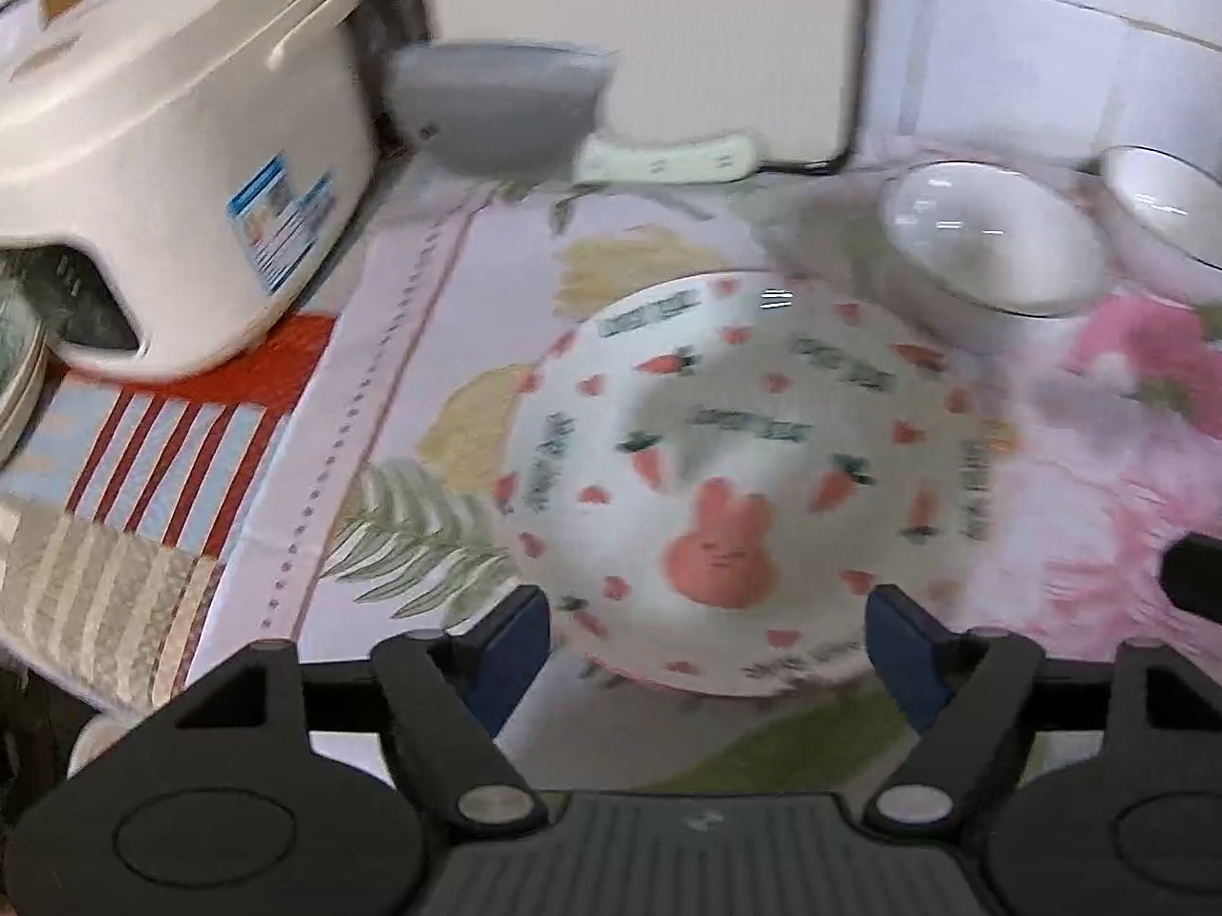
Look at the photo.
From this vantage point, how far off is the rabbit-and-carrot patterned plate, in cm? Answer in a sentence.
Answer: Its depth is about 31.2 centimeters.
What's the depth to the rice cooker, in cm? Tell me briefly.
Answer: About 24.8 centimeters.
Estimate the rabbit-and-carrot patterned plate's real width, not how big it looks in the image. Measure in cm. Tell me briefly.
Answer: Somewhere near 19.7 centimeters.
